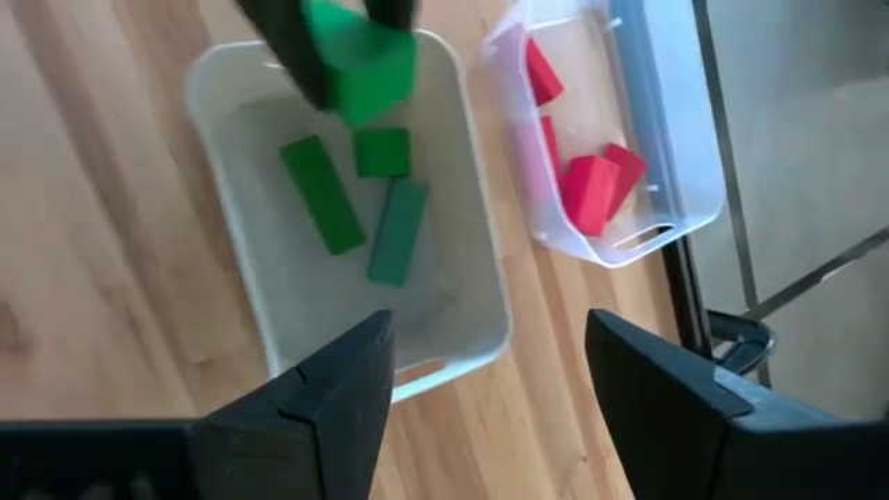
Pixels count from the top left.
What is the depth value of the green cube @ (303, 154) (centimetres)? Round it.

That's 29 cm.

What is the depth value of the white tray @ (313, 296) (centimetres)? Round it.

That's 31 cm.

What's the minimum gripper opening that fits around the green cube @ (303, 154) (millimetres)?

About 26 mm.

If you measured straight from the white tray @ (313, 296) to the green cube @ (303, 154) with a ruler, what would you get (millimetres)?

Straight line: 95 mm.

